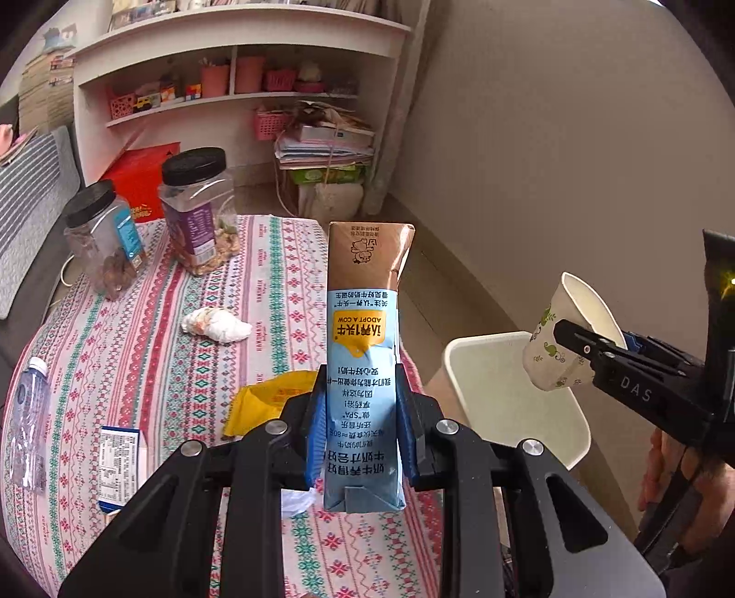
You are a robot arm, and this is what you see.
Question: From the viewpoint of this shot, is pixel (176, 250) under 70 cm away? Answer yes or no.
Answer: yes

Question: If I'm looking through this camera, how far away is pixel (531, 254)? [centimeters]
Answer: 60.3 cm

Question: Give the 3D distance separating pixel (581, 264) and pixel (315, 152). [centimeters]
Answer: 81.5 cm

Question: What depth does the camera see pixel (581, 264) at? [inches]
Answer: 18.9 in

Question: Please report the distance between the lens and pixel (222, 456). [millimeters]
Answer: 67 mm

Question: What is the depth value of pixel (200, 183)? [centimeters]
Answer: 29.0 cm

